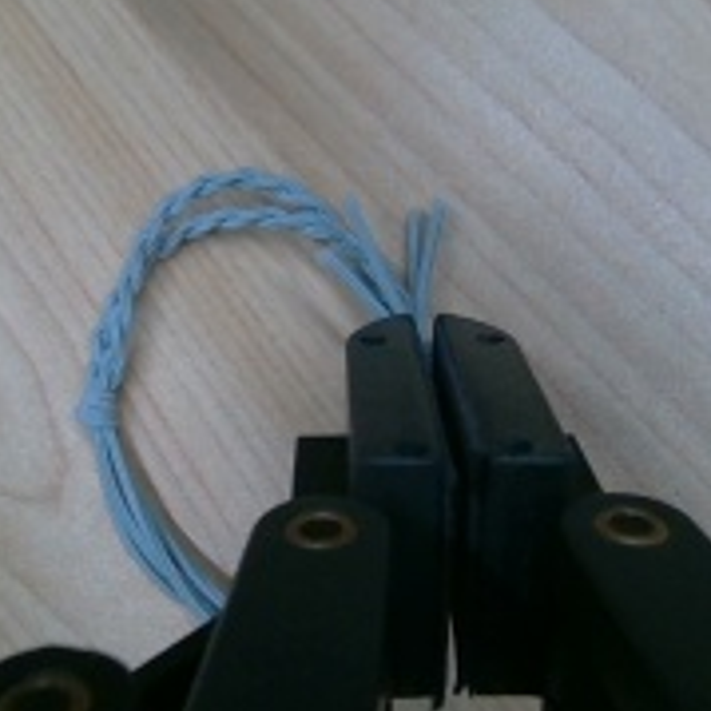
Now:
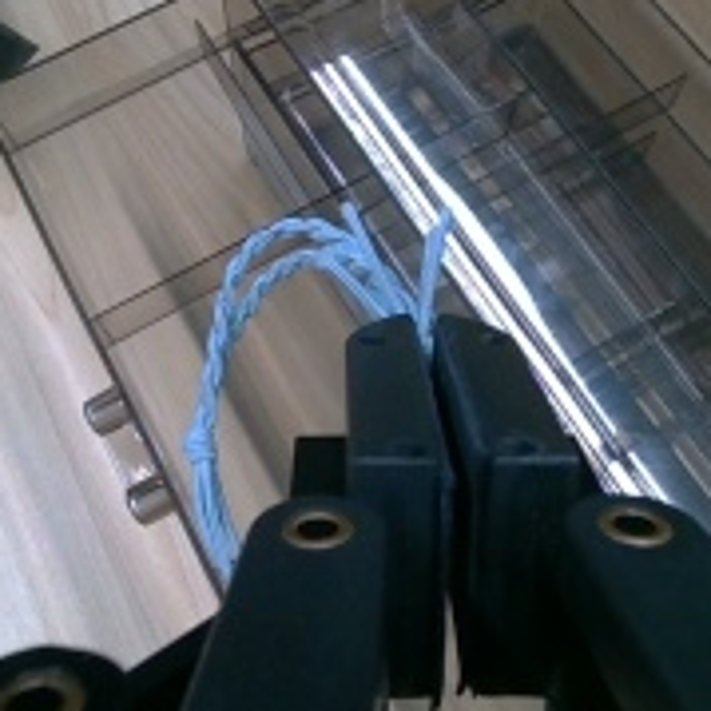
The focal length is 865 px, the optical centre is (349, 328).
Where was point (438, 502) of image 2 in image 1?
on the gripper
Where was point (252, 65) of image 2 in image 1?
out of view
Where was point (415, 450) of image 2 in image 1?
on the gripper
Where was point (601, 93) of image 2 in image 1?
out of view
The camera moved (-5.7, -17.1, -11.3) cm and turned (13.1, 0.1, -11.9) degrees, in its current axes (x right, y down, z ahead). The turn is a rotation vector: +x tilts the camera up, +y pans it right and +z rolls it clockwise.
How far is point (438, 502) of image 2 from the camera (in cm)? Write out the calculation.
In image 1: it moves with the camera, so can't triangulate
Depth by eye ≈ 7.8 cm
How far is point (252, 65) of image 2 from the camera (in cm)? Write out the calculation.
In image 1: out of view, so can't triangulate
Depth by eye ≈ 26.4 cm
